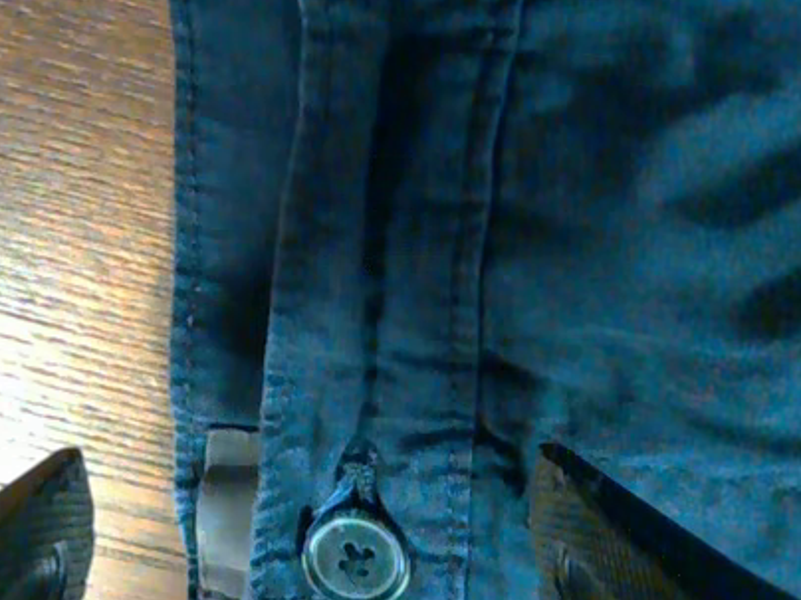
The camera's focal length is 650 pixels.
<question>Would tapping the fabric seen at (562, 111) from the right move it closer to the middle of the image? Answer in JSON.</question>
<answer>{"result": "yes"}</answer>
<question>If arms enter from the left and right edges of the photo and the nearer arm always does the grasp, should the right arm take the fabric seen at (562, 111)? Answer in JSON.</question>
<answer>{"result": "yes"}</answer>
